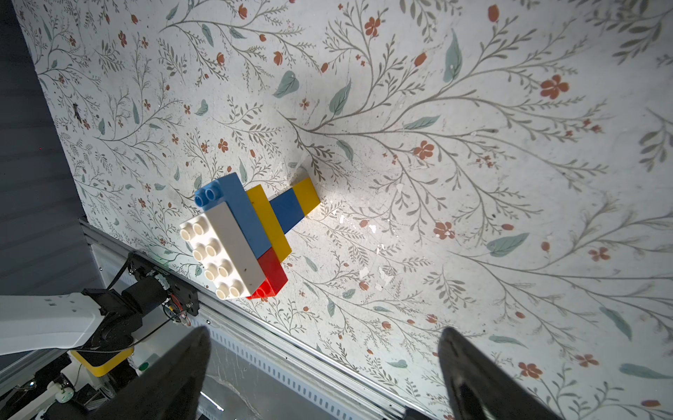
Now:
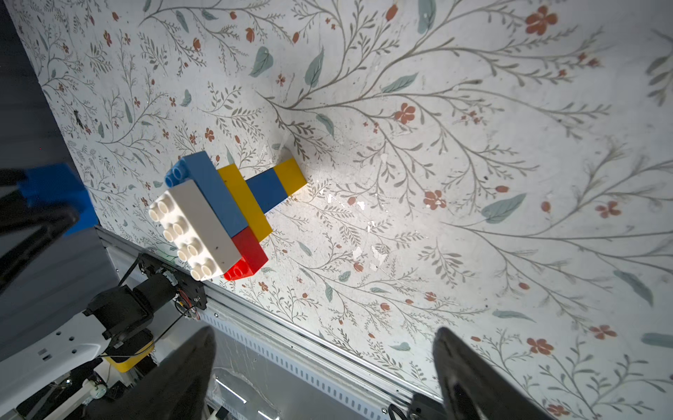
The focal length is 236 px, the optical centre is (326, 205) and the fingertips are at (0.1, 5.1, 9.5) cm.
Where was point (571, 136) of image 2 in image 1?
[572, 188]
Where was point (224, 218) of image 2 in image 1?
[252, 240]
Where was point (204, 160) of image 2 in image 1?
[234, 182]
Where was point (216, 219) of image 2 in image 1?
[245, 241]
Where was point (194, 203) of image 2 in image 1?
[226, 225]
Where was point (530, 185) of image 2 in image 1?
[533, 226]
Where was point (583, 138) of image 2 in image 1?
[583, 191]
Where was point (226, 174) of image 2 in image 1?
[254, 196]
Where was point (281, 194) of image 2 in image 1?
[299, 214]
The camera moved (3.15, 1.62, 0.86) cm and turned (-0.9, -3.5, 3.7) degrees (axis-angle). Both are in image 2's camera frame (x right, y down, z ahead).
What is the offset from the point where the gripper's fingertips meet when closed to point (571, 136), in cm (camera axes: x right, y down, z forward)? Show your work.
Same point in image 1: (572, 188)
Lens distortion: small
With the camera's turn undone = (572, 188) rotated by (0.9, 3.5, -3.7) degrees = (603, 165)
Disparity in x = 603 - 571 = 32 px
Pixels from centre = 603 - 326 = 277 px
Depth = (focal length * move right - pixels from centre * move ahead) / disparity = (236 * 3.15 - 277 * 0.86) / 32 = (743.4 - 238.22) / 32 = 505.18 / 32 = 15.8 cm
Right of the camera ≈ 16.5 cm
Down from the camera ≈ -4.3 cm
From the fingertips = (right, down, depth) - fingertips = (16.5, -4.3, 15.8) - (0.1, 5.1, 9.5) = (16.4, -9.4, 6.3) cm
If I closed now, would that point be between the fingertips? no
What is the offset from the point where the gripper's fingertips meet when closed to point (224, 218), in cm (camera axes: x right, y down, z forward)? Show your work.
Same point in image 1: (252, 240)
Lens distortion: small
With the camera's turn undone = (252, 240) rotated by (0.9, 3.5, -3.7) degrees = (270, 240)
Disparity in x = 270 - 224 = 46 px
Pixels from centre = 270 - 326 = -56 px
Depth = (focal length * move right - pixels from centre * move ahead) / disparity = (236 * 3.15 - (-56) * 0.86) / 46 = (743.4 - (-48.16)) / 46 = 791.56 / 46 = 17.2 cm
Right of the camera = (x - centre x) * depth / focal length = (224 - 326) * 17.2 / 236 = -7.4 cm
Down from the camera = (y - centre y) * depth / focal length = (218 - 205) * 17.2 / 236 = 0.9 cm
From the fingertips = (right, down, depth) - fingertips = (-7.4, 0.9, 17.2) - (0.1, 5.1, 9.5) = (-7.5, -4.2, 7.7) cm
If I closed now, would that point be between the fingertips? no
